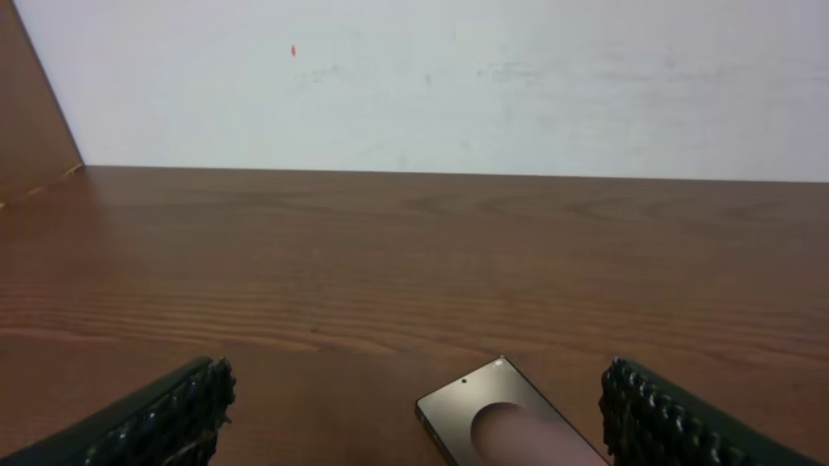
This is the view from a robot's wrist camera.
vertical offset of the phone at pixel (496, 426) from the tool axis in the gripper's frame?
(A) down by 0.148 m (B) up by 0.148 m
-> (A) down by 0.148 m
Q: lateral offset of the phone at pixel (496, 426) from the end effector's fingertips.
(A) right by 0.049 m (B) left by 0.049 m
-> (A) right by 0.049 m
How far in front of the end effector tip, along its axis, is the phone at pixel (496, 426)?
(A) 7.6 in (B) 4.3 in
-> (B) 4.3 in
